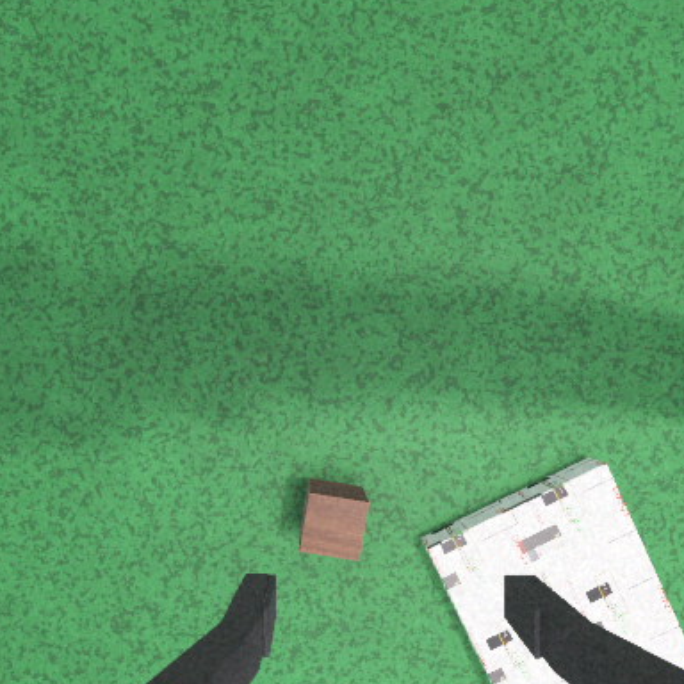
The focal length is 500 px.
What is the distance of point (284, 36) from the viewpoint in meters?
0.459

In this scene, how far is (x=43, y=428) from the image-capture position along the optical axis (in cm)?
43.0

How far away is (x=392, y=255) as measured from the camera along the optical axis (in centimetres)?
46.0

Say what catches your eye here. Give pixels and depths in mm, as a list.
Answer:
- block [333, 519]: 399 mm
- box [574, 558]: 437 mm

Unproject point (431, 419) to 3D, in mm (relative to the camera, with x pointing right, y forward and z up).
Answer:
(81, 459, -73)

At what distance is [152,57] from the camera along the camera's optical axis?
17.66 inches

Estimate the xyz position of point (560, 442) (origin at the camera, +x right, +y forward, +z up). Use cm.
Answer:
(20.0, 46.8, -9.5)

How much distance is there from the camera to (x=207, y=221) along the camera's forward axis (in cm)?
44.8

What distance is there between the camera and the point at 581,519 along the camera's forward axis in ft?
1.439

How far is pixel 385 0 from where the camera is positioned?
0.467 m

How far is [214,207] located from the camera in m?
0.449
